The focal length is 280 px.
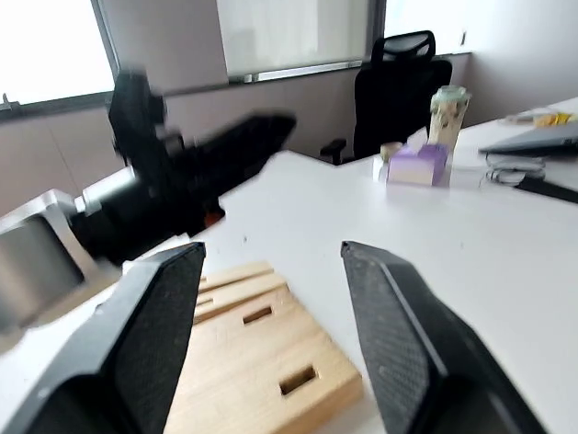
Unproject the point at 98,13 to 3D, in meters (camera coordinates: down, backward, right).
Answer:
(-0.772, -1.072, -0.721)

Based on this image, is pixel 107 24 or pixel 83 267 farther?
pixel 107 24

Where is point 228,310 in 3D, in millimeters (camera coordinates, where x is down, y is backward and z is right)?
(111, -323, -72)

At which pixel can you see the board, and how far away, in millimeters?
(260, 365), 246 millimeters

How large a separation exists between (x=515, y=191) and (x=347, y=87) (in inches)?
52.10

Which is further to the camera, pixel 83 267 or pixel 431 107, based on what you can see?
pixel 431 107

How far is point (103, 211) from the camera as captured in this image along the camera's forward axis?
17.8cm

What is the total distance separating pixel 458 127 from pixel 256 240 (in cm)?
65.6

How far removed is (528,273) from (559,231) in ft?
0.46

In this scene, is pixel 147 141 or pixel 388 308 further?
pixel 147 141

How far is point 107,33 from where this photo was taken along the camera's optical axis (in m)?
1.09

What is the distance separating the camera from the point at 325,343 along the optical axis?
259mm

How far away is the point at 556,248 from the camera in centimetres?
39.0

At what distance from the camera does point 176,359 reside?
0.247ft

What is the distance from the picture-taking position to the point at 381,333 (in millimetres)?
71

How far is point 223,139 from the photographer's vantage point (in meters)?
0.21

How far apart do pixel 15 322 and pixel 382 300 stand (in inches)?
7.67

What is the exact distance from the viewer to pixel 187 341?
0.271 ft
